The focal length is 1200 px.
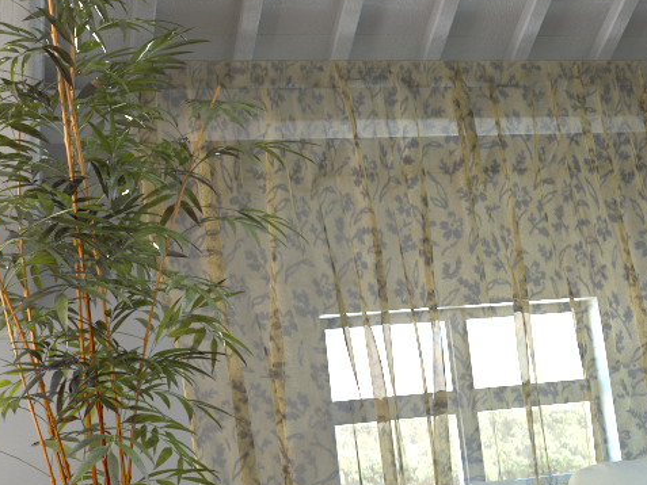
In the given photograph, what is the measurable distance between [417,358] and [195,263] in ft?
7.27

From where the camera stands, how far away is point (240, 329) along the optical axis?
10869 millimetres

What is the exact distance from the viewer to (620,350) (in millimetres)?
10256

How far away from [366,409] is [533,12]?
5.93m

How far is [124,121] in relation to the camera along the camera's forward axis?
406 cm

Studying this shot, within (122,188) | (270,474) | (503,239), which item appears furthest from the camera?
(270,474)

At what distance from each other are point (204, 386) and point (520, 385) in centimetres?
277

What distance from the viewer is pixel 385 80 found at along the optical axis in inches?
433

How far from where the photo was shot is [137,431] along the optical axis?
3.60 metres

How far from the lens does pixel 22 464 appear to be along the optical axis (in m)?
5.30

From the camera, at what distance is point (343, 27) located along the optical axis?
507cm

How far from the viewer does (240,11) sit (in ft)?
16.1

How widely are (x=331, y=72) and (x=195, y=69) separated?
126 cm

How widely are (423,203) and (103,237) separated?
11.6 m

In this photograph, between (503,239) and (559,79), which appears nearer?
(503,239)

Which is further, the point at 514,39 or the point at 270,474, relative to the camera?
the point at 270,474

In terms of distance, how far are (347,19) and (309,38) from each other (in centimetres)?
22

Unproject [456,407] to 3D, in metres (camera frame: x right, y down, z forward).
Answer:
(1.14, 1.41, 10.26)

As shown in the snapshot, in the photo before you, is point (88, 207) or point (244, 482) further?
point (244, 482)

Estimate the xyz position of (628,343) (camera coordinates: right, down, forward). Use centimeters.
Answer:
(262, 87, 1026)

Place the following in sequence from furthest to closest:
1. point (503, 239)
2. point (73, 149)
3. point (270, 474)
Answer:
point (270, 474) → point (503, 239) → point (73, 149)

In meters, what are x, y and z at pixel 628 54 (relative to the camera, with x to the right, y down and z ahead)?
(1.46, -0.90, 5.66)

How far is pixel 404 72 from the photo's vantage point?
1081 centimetres
